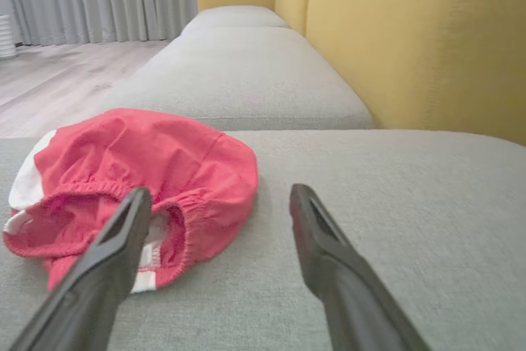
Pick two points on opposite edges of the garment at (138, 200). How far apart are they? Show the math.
Actual size: about 19.6 cm
Edges: (9, 197), (252, 203)
Size in pixels = sqrt((252 - 9)^2 + (203 - 197)^2) = 243 px
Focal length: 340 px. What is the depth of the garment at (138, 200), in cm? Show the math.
Distance = focal length * actual size / size in pixels = 340 * 19.6 / 243 = 27.4 cm
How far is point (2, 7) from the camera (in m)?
3.29
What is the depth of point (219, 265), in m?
0.23
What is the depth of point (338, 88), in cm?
69.7
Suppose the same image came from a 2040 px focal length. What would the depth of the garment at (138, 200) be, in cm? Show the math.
Distance = focal length * actual size / size in pixels = 2040 * 19.6 / 243 = 164.5 cm
